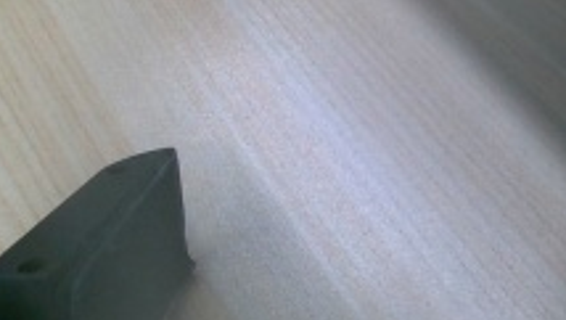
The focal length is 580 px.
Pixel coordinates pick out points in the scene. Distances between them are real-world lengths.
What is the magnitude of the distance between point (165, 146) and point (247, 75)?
0.073 feet

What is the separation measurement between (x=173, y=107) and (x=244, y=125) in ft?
0.052

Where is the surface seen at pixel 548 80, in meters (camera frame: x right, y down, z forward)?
(0.055, -0.016, 0.112)

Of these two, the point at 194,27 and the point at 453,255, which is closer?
the point at 453,255

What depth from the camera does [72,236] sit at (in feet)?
0.230

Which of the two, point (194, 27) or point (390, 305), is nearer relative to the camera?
point (390, 305)

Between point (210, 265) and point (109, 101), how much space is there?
0.043m

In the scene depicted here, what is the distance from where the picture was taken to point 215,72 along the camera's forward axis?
125 millimetres

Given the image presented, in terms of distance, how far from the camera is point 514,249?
0.321 feet

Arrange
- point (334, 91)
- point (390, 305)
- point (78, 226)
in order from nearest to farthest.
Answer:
point (78, 226), point (390, 305), point (334, 91)

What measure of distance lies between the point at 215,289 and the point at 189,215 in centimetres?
1.5

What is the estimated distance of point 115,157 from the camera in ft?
0.390

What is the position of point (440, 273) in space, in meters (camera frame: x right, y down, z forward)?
(0.028, 0.020, 0.098)

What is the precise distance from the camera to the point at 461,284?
0.097 meters

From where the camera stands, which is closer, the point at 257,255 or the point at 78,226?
the point at 78,226

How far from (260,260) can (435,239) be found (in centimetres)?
3.1

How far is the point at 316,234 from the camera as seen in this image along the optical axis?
0.105 m

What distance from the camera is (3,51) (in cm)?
13.5

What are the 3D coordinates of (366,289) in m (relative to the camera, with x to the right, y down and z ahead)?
(0.015, 0.022, 0.099)

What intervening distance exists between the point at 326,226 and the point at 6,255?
0.054m

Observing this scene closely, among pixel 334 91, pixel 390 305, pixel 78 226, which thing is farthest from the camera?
pixel 334 91

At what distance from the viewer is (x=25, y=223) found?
11.4 cm

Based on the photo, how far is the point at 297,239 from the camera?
10.5 centimetres
